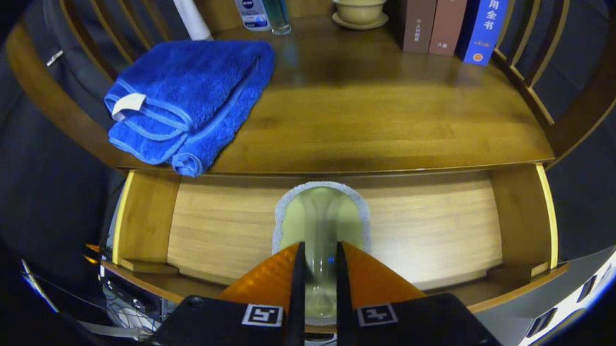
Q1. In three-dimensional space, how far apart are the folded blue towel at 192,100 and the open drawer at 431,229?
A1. 0.317 m

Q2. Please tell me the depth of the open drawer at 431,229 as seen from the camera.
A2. 0.263 m

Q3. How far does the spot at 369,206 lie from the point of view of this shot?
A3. 0.291 m

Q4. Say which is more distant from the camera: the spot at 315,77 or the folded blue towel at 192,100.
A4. the spot at 315,77

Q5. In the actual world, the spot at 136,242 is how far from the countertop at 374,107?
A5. 0.352 m

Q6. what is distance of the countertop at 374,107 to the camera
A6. 0.219 m

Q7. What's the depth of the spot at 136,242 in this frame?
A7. 0.238 m

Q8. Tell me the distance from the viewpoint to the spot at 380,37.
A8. 0.275 m

